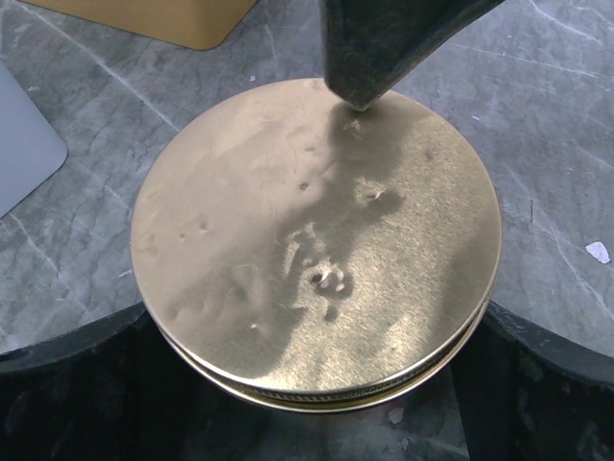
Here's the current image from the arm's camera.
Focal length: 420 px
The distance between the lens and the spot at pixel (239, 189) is 3.7 inches.
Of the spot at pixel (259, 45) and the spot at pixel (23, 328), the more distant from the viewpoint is the spot at pixel (259, 45).
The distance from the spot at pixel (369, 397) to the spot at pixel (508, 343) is 1.3 inches.
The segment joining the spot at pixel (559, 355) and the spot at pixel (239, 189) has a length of 2.9 inches.
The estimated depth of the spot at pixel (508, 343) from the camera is 3.3 inches.
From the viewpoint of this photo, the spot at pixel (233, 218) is 3.6 inches away.
